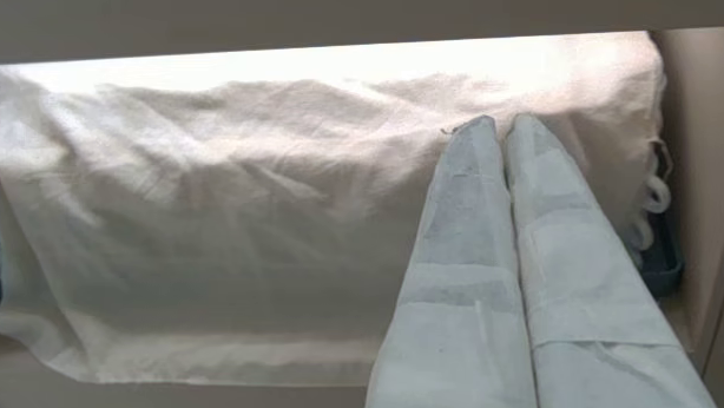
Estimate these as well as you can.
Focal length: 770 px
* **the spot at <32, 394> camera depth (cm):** 92.6
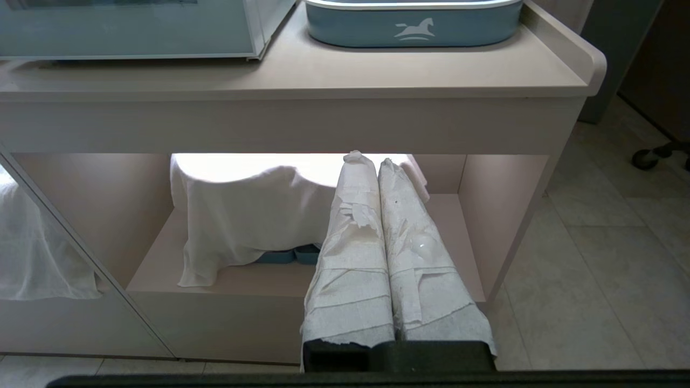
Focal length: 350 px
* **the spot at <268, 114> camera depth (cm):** 46.9
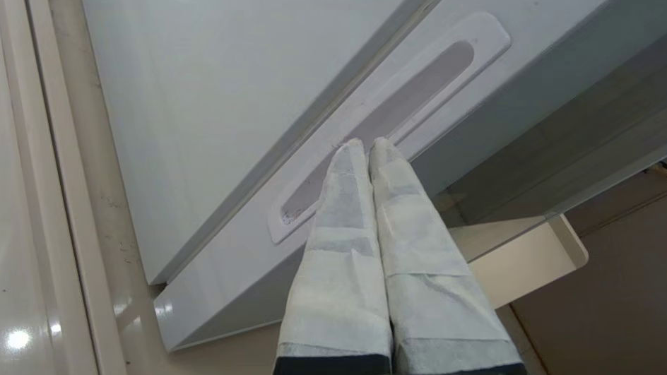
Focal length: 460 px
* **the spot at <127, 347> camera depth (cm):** 32.6
